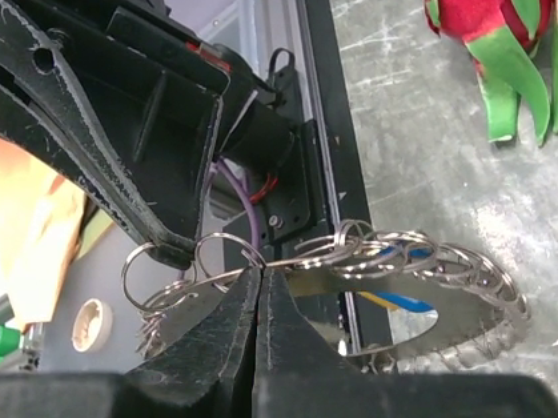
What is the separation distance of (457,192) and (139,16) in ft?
0.87

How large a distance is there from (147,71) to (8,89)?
48mm

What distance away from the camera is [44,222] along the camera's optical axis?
76.2cm

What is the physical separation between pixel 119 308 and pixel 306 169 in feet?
0.99

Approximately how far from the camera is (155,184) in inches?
6.45

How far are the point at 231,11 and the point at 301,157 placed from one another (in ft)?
1.05

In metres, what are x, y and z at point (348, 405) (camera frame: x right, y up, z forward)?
(0.004, -0.012, 0.032)

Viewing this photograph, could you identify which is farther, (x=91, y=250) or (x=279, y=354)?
(x=91, y=250)

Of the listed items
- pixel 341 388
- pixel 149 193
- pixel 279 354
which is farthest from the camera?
pixel 149 193

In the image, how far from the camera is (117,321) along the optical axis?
0.62 metres

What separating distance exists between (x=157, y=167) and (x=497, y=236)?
258mm

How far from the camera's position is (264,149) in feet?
1.60

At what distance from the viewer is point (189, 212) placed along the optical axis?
0.16m

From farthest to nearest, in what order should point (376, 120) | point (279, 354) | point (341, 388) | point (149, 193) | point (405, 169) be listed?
point (376, 120)
point (405, 169)
point (149, 193)
point (279, 354)
point (341, 388)

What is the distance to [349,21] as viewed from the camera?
537mm

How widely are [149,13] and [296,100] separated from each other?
345 mm

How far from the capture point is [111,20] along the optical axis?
0.634 feet

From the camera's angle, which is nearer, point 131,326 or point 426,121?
point 426,121

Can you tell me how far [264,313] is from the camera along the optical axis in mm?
106

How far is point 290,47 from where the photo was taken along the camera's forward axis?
0.59 metres

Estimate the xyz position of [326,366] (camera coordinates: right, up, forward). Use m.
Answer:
(0.007, -0.024, 0.079)

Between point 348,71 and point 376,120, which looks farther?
point 348,71

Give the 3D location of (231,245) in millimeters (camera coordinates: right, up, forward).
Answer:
(-48, -37, 524)
